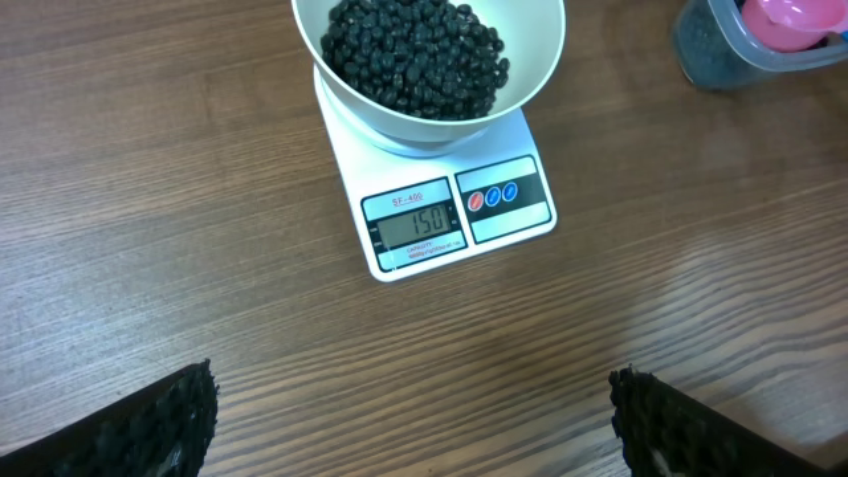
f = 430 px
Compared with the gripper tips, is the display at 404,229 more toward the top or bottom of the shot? top
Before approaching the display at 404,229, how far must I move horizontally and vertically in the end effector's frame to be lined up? 0.6 inches to the left, 2.3 inches down
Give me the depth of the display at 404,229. about 12.2 inches
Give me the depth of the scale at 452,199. about 12.6 inches
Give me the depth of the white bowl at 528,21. about 11.8 inches
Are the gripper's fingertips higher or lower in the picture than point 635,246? lower
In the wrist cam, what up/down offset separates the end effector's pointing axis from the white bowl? 3.0 inches up
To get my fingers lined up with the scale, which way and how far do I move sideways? 0.8 inches to the right
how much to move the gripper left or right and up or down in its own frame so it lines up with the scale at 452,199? 0.8 inches to the right, 1.6 inches down
